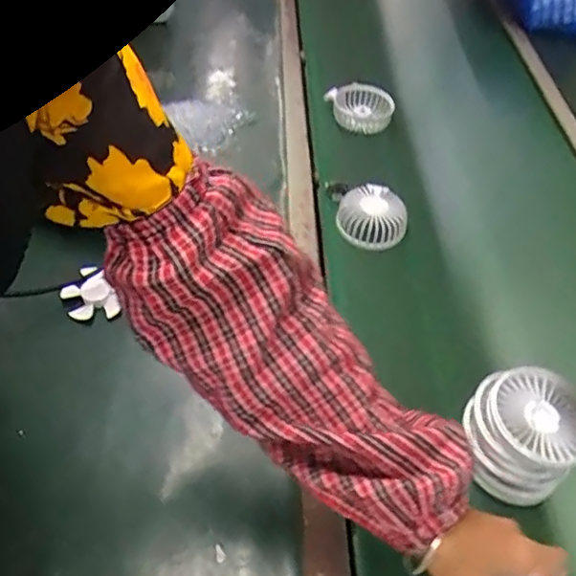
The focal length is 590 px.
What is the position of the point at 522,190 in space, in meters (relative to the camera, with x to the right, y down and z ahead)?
(0.396, -0.164, 0.992)

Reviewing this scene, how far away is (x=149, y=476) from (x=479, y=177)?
31.38 inches

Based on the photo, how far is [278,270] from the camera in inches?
14.52

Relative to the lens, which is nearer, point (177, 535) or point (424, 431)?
point (424, 431)

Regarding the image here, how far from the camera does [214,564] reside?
485 millimetres

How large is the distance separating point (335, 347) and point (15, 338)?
35.7 cm

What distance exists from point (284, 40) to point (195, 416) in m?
0.738

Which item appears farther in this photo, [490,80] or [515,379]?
[490,80]

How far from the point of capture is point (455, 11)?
1207 millimetres

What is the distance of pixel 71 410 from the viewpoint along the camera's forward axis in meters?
0.553

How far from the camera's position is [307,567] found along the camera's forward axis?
481 mm

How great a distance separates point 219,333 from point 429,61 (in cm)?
99.0

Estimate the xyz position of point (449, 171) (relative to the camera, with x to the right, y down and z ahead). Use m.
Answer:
(0.291, -0.210, 1.065)

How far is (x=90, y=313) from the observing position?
24.79 inches

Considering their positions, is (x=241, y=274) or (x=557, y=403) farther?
(x=557, y=403)

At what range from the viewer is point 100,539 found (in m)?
0.491

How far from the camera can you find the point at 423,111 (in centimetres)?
113.3

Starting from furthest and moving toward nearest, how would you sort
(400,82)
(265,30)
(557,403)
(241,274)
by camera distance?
(400,82)
(265,30)
(557,403)
(241,274)

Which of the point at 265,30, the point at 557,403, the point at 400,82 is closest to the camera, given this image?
the point at 557,403

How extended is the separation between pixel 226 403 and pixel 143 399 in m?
0.219

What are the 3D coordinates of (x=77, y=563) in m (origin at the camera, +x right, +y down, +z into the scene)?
(-0.171, 0.223, 0.477)

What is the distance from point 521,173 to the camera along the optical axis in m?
1.007

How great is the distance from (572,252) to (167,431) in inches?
26.36
